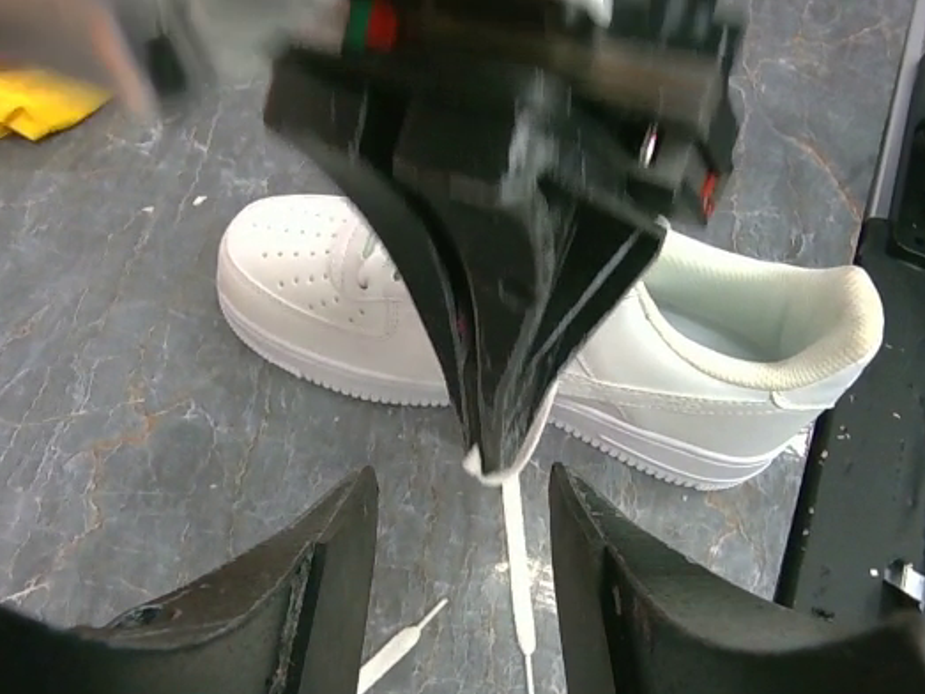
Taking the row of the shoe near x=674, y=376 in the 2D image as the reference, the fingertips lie below it.
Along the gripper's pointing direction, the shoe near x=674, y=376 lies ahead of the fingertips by 0.091 m.
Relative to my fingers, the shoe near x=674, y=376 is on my right.
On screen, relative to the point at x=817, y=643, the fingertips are higher.
